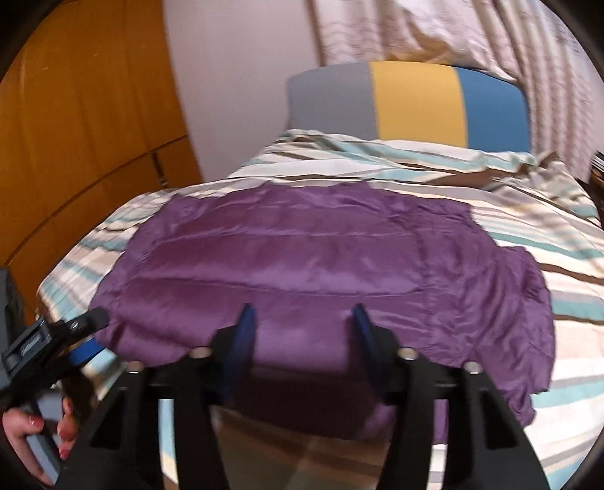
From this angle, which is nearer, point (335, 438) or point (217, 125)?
point (335, 438)

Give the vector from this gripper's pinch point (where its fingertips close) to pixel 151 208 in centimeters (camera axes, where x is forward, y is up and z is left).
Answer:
(41.4, 15.8, 41.9)

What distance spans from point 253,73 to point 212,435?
1541 millimetres

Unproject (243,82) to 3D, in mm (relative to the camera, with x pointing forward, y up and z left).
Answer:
(1128, 1045, 361)

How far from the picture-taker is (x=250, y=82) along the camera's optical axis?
1.115m

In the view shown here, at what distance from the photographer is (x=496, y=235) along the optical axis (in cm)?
24.3

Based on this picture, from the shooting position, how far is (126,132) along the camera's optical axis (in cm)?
97.9

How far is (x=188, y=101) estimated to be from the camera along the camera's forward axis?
4.288ft

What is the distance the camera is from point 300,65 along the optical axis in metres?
0.970

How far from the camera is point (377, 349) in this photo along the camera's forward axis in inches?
3.29

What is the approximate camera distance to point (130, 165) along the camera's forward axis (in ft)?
3.509

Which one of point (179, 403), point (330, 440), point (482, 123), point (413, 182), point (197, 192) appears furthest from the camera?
point (482, 123)

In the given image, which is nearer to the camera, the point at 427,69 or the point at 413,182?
the point at 413,182

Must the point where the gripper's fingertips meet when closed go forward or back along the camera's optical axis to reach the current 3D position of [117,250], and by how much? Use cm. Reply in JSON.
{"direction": "forward", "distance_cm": 27.1}

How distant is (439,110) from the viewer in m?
0.673

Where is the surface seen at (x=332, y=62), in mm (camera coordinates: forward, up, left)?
(857, 929, -150)

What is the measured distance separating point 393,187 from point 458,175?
6.27 inches

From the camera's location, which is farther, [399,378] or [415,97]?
[415,97]

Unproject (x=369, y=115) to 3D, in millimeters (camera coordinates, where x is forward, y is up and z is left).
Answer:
(785, 541, -268)

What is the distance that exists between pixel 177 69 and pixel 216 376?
6.481 ft

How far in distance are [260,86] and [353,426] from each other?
151.6 centimetres

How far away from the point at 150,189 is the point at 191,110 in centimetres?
67.1

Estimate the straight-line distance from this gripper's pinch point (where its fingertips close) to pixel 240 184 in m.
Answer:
0.451

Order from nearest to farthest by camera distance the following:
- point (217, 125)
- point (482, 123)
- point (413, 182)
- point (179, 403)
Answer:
point (179, 403), point (413, 182), point (482, 123), point (217, 125)

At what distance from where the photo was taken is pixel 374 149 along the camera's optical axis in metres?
0.772

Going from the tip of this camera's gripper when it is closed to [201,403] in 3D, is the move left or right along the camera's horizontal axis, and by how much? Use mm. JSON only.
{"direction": "left", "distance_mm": 30}

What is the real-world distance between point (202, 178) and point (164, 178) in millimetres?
416
